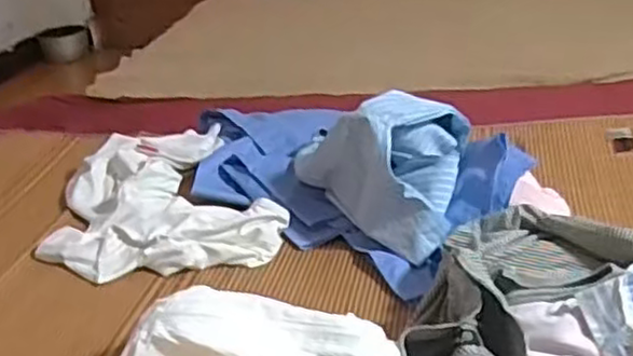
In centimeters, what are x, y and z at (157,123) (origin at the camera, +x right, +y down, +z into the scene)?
(-32.5, -11.2, 155.1)

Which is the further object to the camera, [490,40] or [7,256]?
[490,40]

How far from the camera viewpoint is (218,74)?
6.088 ft

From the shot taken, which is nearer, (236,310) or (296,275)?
(236,310)

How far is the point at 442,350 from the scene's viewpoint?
713 mm

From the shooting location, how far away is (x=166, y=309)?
67.4 cm

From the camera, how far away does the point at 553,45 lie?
1737 millimetres

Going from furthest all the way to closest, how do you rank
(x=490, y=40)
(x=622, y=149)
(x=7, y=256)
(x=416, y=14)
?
(x=416, y=14) → (x=490, y=40) → (x=622, y=149) → (x=7, y=256)

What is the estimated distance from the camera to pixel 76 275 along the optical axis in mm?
934

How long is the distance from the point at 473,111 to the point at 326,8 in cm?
90.6

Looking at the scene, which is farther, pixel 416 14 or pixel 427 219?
pixel 416 14

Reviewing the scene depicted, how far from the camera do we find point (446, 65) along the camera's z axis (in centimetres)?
176.7

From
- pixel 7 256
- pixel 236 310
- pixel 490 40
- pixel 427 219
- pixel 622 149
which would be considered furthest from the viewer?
pixel 490 40

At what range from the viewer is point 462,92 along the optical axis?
4.807ft

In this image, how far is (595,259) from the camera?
30.02 inches

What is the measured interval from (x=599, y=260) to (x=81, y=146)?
85.0 centimetres

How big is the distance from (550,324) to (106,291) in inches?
20.00

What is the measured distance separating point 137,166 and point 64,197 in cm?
12.0

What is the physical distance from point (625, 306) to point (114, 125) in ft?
3.606

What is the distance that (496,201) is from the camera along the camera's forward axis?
905 mm

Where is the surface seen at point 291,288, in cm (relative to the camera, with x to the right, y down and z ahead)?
(-3.0, 13.2, 90.3)

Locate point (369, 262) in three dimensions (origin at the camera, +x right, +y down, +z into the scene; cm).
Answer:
(6.4, 10.3, 92.1)

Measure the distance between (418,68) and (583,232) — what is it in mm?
1051
